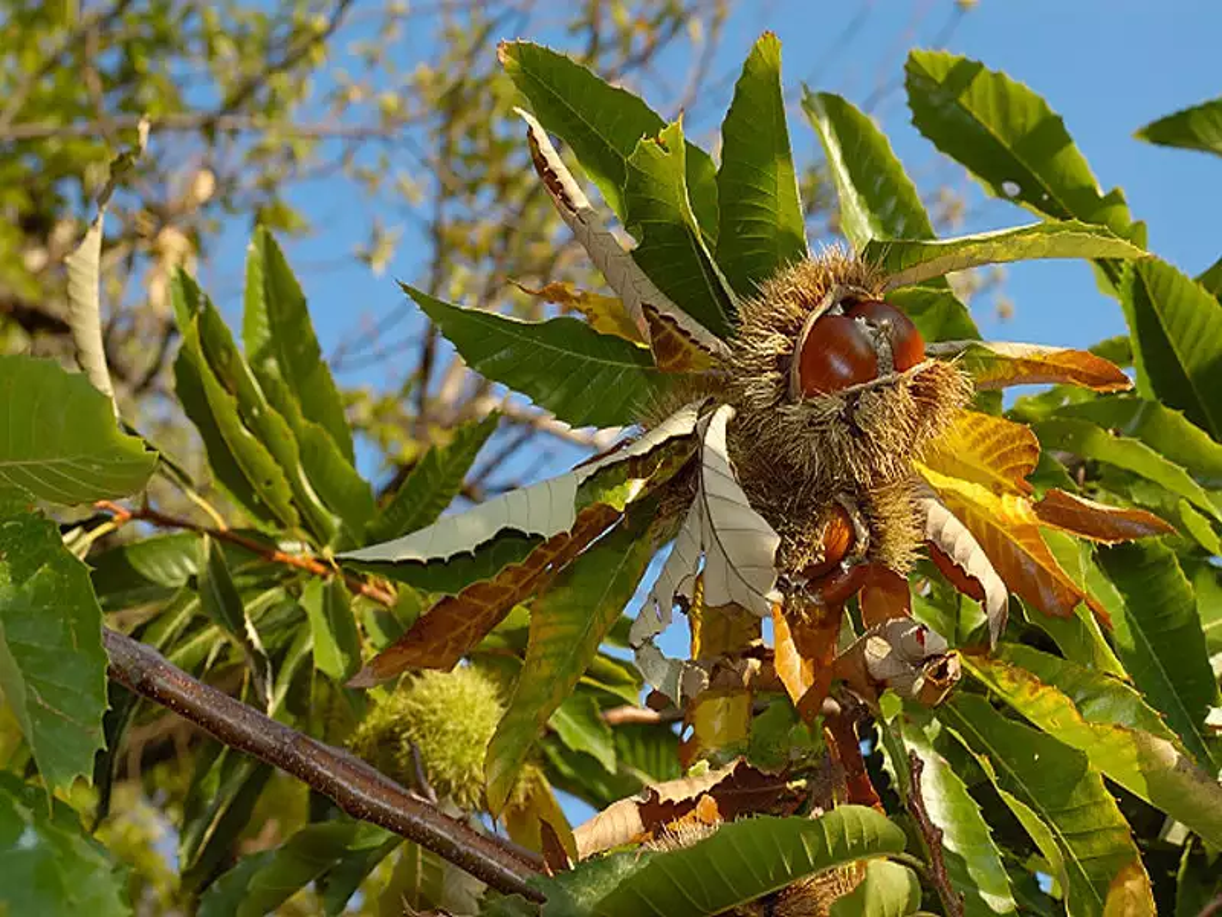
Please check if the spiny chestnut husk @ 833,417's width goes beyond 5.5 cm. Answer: yes
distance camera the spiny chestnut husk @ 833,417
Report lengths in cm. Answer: Roughly 61.0 cm.
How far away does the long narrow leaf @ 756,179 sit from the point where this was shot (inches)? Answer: About 25.9 in.
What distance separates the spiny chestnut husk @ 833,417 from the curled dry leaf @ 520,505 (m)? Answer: approx 0.099 m
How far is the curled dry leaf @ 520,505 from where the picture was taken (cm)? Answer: It's roughly 59.3 cm from the lens.
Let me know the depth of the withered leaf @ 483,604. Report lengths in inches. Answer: 24.7 in from the camera.
